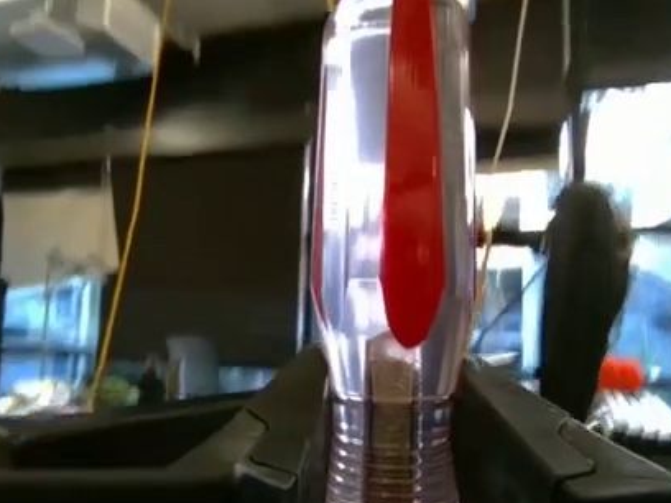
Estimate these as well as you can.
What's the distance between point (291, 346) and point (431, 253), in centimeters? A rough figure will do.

332 cm

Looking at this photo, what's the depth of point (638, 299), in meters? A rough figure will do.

3.09 m

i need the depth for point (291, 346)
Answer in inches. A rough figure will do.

131 in

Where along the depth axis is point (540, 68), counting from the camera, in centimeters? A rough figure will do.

334 cm

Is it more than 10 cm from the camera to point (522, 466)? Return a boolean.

false

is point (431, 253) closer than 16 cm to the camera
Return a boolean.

true

